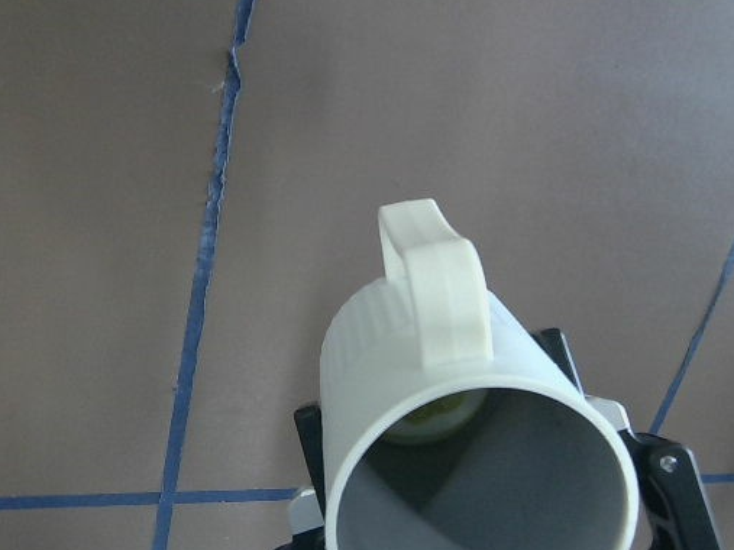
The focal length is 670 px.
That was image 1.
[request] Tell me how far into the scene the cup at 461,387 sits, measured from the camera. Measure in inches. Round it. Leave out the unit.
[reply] 6
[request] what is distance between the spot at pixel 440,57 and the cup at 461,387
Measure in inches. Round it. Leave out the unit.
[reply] 10
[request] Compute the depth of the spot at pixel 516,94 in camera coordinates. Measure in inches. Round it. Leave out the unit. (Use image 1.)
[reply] 16
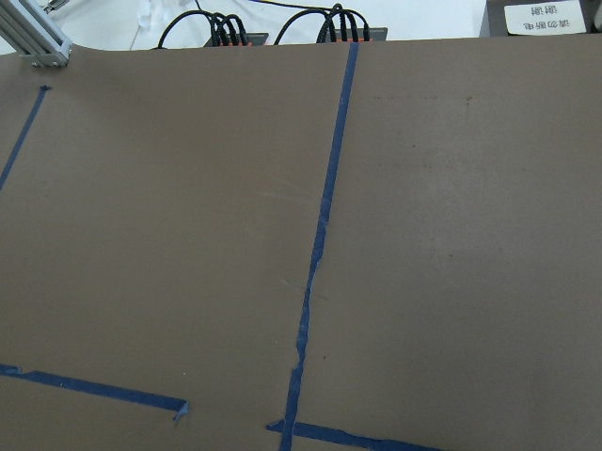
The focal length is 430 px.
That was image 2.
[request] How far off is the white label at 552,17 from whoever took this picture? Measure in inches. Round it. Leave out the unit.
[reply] 19
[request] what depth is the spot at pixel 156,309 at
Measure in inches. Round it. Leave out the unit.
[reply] 16
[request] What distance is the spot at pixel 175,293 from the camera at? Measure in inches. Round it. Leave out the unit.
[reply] 16
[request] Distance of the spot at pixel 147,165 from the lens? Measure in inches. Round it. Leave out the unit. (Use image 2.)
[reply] 19
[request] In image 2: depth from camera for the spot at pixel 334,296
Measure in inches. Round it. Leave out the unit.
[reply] 15
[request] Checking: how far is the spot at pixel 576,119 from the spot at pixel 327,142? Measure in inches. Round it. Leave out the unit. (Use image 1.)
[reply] 6
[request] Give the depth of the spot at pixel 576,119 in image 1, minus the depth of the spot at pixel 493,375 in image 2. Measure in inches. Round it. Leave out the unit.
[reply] 4
